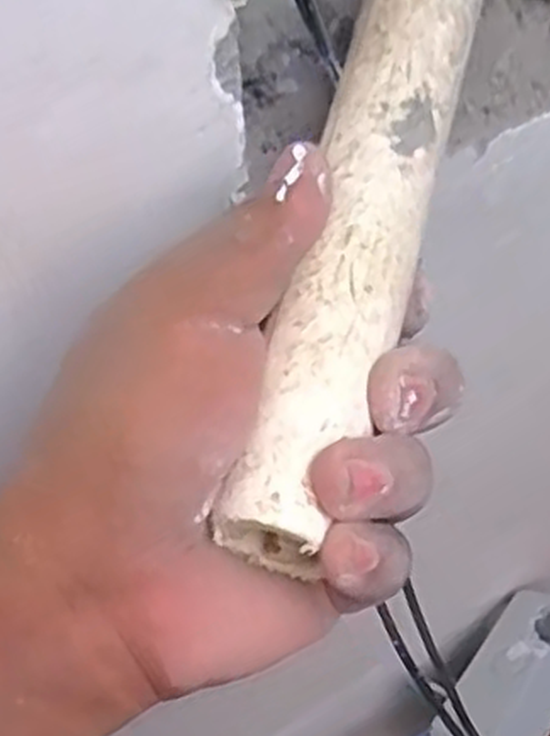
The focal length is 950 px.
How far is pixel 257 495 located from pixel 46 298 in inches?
3.73

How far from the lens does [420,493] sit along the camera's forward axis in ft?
0.68

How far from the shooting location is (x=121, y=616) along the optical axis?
19.2cm

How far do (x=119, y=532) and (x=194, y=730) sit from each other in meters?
0.35

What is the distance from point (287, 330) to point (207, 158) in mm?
70

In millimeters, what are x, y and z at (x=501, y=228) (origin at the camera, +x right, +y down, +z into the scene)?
(83, -49, 360)

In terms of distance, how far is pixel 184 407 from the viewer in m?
0.19

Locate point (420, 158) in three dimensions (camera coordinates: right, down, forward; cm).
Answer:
(3.6, -5.0, 24.7)

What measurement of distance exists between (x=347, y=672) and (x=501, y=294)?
0.792 ft

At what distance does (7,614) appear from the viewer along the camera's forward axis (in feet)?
0.62

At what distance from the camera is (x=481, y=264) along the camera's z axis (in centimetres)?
36.5

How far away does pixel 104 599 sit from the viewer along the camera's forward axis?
19.0cm

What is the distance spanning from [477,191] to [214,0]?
13.2 cm

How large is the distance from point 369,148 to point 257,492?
9.4cm

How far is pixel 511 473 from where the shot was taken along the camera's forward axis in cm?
46.5

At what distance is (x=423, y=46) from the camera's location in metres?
0.26

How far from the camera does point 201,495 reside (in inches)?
7.76

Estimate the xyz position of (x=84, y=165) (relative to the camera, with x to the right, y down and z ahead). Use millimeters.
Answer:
(-47, -48, 247)
